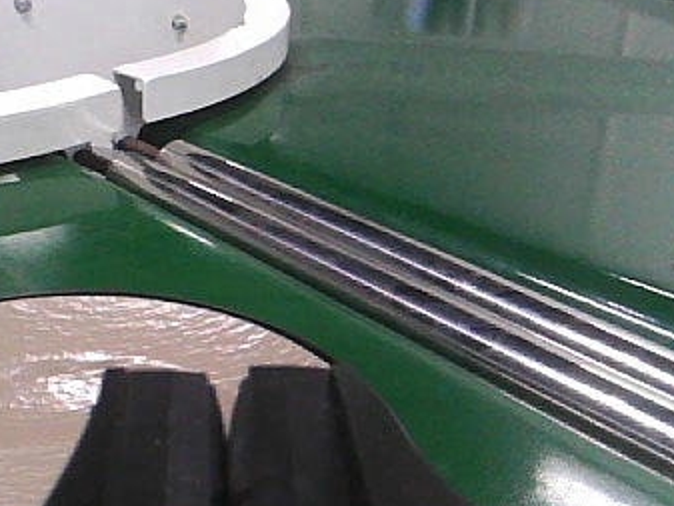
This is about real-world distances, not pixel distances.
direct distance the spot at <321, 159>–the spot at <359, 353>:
0.228 m
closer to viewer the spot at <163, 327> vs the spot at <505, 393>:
the spot at <163, 327>
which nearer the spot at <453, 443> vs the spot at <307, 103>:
the spot at <453, 443>
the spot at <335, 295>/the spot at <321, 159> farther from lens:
the spot at <321, 159>
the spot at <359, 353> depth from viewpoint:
0.438 m
